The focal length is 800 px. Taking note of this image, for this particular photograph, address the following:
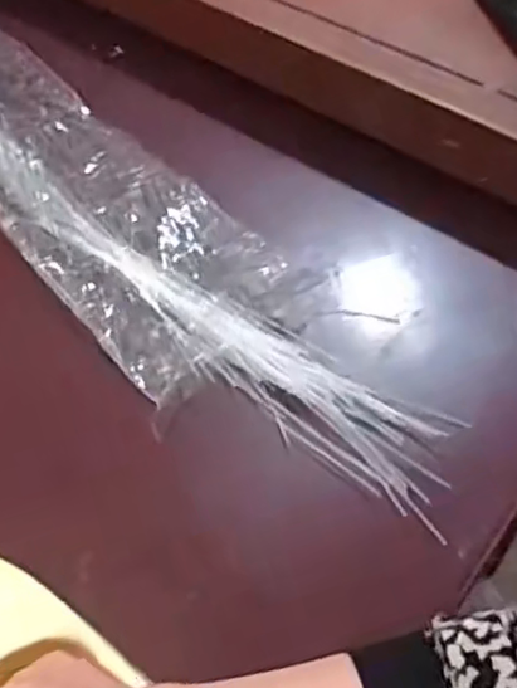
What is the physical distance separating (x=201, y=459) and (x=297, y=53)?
1.081 ft

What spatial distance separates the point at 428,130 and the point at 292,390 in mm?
222

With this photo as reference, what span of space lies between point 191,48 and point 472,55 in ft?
0.801

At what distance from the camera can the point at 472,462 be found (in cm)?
51.0

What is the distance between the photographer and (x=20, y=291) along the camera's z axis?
57.5cm

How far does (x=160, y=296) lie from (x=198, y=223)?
0.197 feet

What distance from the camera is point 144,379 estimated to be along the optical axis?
546 mm

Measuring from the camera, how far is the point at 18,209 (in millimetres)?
621

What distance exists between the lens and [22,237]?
605 mm

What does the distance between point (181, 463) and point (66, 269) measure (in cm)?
17.6

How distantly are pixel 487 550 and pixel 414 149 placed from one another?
297 mm

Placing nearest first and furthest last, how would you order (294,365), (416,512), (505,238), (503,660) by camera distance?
(503,660) < (416,512) < (294,365) < (505,238)

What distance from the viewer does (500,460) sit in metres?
0.512

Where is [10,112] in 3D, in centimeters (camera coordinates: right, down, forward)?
(-22.0, -20.6, 69.0)

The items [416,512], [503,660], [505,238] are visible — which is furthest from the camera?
[505,238]

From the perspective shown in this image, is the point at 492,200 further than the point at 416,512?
Yes

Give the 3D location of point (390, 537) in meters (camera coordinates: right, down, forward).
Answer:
(0.078, 0.114, 0.483)

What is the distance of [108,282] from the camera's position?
0.583 m

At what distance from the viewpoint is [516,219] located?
0.590 m

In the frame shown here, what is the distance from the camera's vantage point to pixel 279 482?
511 millimetres

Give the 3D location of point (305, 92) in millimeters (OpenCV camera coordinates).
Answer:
(38, -207, 647)

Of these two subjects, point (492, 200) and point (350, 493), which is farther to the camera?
point (492, 200)
